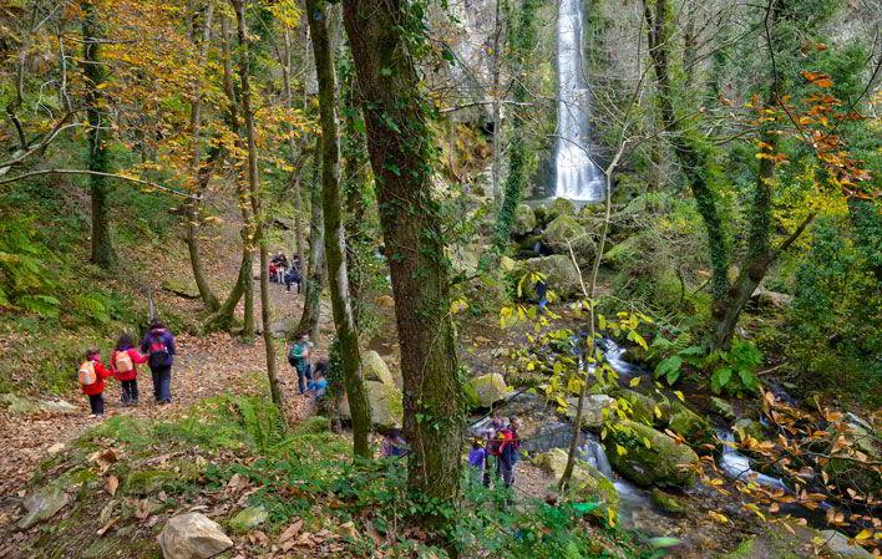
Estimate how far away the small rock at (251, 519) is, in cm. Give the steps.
Endpoints: (230, 527), (265, 509)
Physical span ≈ 29.7 cm
Span in the image = sqrt((265 - 230)^2 + (527 - 509)^2) = 39 px
Focal length ≈ 480 px
Distance = focal length * physical span / span in the image = 480 * 29.7 / 39 = 365.5 cm
